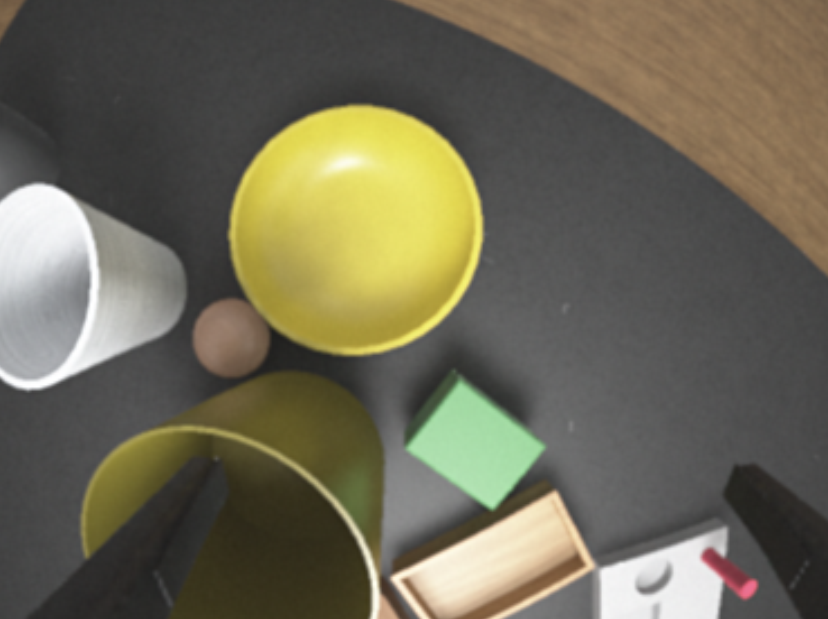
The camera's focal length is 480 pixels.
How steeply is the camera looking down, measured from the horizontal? Approx. 89°
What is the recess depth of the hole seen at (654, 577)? Approx. 0.011 m
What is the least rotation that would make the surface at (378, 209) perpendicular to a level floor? Approx. 90°
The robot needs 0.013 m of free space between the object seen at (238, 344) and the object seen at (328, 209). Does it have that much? No
